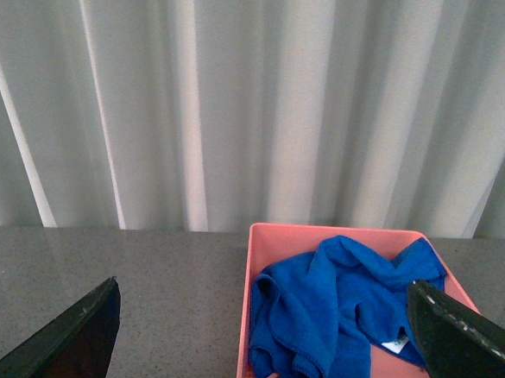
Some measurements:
Give the end-effector-frame move to the blue towel @ column 332, row 314, all three parts. In centimeters, please. Round it.
Right by 12 centimeters; down by 25 centimeters; forward by 22 centimeters
How much does the wrist need to advance for the fingertips to be even with the salmon-pink bin @ column 243, row 345? In centimeters, please. Round it.
14 centimeters
In the wrist camera, up or down from the end effector centerline, how far is the salmon-pink bin @ column 243, row 345? In centimeters, please. Round it.
Down by 20 centimeters
